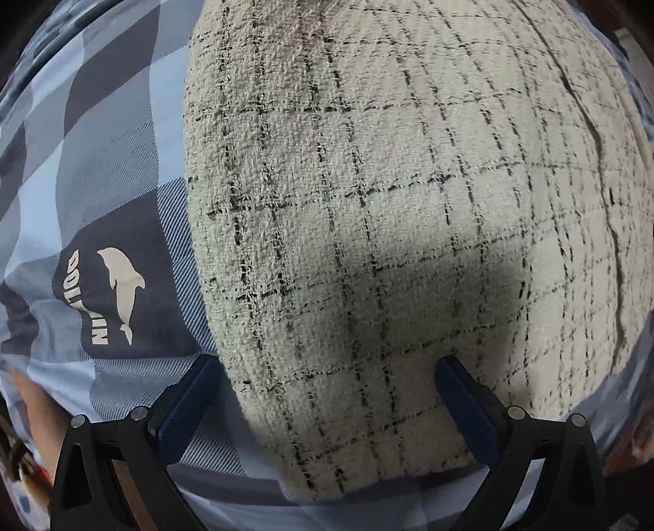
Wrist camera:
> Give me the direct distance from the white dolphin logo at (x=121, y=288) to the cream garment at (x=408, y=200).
It's about 0.105 m.
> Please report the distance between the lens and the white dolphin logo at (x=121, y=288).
Depth: 0.074 m.
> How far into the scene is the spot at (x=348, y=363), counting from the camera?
Around 0.075 m.
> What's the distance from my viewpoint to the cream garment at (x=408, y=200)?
Depth: 0.073 m.
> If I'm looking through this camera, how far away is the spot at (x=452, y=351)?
0.082 m.
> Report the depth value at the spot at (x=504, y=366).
I'd estimate 0.084 m.
